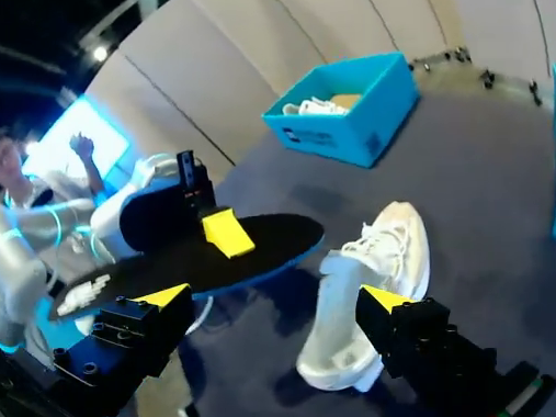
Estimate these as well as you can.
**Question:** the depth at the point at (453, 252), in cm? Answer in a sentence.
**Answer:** Along the camera's viewing axis, the point at (453, 252) is 26.8 cm out.

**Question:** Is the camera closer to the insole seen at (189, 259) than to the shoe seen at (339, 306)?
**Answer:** yes

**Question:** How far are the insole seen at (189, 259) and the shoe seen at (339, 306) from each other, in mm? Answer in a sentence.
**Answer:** Between the insole seen at (189, 259) and the shoe seen at (339, 306), the distance is 200 mm.

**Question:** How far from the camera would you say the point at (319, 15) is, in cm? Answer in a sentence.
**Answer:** From where the picture was taken, the point at (319, 15) is about 163.4 cm away.

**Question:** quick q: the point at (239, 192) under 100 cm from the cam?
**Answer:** yes

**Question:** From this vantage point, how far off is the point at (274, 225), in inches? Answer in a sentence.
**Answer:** The point at (274, 225) lies at roughly 7.9 in from the camera.

